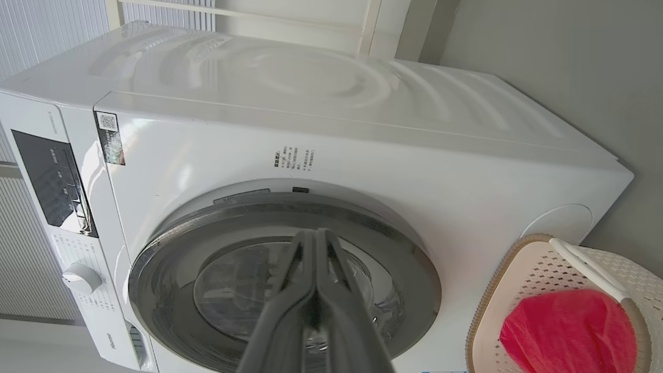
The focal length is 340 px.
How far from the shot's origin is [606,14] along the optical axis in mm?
548

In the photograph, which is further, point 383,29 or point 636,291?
point 383,29

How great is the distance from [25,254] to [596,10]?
234.6 cm

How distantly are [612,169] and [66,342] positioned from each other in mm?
2513

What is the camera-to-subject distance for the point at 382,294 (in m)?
0.526

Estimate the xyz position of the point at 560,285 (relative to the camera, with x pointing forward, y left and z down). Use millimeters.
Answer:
(523, -341, 149)

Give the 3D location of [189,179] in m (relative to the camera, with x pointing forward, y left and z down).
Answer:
(0.411, 0.182, -0.009)

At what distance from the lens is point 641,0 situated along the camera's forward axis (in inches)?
19.30

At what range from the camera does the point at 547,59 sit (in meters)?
0.665

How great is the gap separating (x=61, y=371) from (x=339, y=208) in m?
2.177

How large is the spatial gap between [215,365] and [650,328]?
0.621 meters

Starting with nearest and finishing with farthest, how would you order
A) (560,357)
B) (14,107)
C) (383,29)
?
(14,107) < (560,357) < (383,29)

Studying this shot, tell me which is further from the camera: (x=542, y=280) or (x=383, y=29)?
(x=383, y=29)

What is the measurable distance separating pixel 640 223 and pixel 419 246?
30.7 centimetres

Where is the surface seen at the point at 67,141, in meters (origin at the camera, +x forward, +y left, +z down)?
(0.372, 0.322, -0.055)

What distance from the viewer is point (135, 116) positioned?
0.359 meters

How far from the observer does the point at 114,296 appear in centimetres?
54.3

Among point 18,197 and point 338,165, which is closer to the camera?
point 338,165

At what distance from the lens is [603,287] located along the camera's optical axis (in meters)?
0.365

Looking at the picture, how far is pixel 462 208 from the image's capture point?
47.2 cm

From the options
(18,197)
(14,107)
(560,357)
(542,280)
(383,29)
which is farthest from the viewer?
(18,197)

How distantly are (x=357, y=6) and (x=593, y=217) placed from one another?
0.953m

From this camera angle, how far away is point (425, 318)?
1.795 ft
